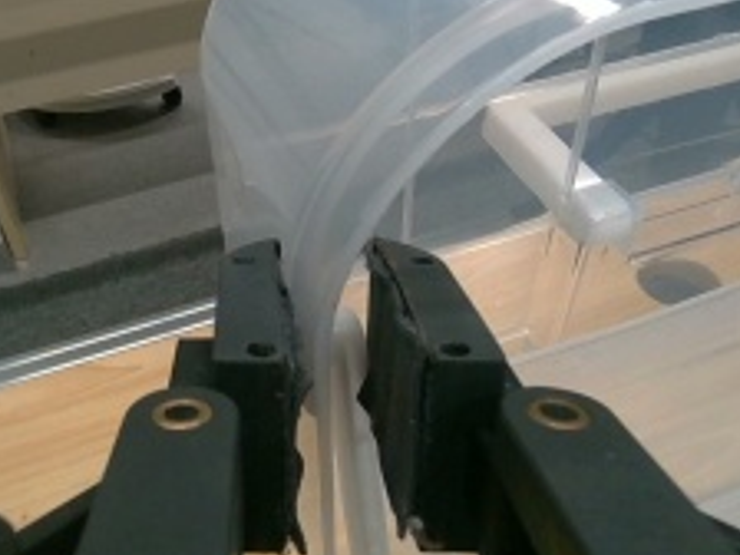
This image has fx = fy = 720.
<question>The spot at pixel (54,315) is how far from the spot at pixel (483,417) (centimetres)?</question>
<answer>About 133.6 centimetres.</answer>
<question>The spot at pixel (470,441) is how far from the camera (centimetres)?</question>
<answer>The spot at pixel (470,441) sits about 8.2 centimetres away.</answer>
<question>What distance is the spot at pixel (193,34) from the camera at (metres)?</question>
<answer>1.283 metres from the camera.</answer>
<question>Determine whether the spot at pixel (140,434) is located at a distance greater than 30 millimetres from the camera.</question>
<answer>yes</answer>
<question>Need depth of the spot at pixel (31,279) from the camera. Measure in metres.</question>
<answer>Roughly 1.339 metres.</answer>
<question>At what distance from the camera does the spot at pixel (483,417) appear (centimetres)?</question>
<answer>Maybe 8.2 centimetres.</answer>
